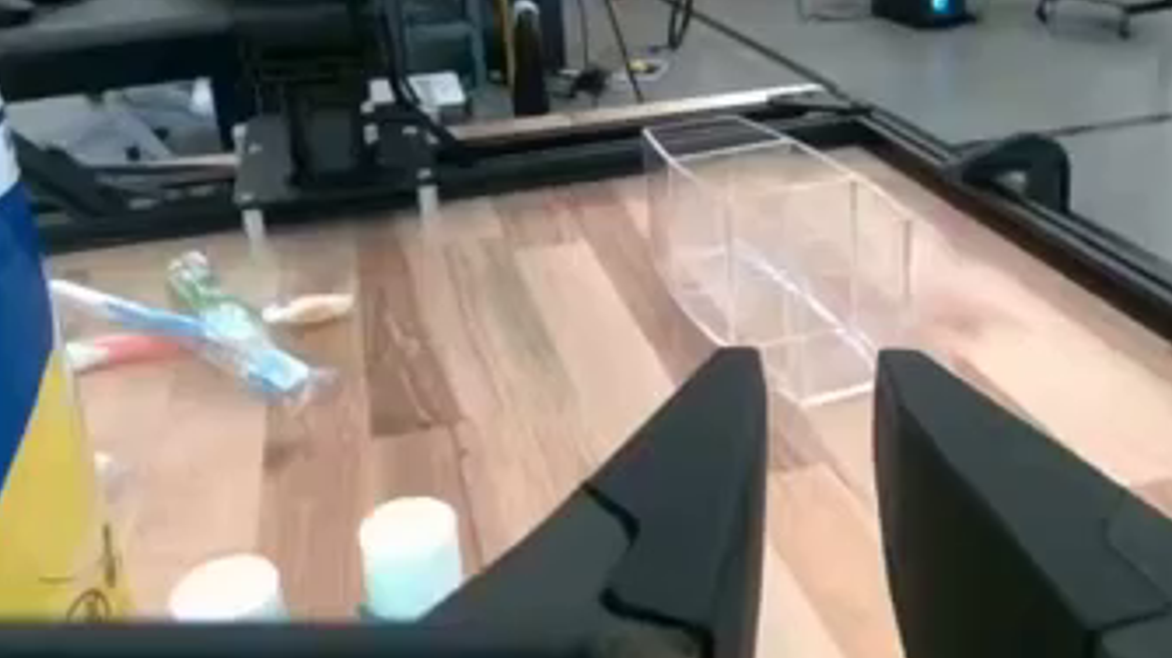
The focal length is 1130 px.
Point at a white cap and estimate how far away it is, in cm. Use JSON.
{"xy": [232, 586], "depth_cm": 24.5}
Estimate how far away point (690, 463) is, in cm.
7.9
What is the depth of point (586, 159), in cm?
79.2
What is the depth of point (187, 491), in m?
0.445
